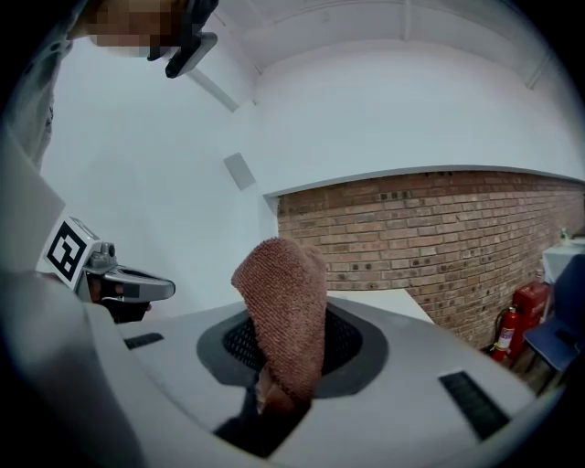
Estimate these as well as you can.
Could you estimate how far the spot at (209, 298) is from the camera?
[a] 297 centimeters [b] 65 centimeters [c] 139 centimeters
b
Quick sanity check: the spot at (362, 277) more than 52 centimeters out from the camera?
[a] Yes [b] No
a
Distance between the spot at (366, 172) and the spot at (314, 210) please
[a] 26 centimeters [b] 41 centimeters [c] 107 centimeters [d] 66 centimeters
b
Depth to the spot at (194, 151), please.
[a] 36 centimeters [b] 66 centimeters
b
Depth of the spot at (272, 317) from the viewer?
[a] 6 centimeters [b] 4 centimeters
a
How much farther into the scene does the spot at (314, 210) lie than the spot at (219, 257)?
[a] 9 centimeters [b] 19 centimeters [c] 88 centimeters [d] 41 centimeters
b
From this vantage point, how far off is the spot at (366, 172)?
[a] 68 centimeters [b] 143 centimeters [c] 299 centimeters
a
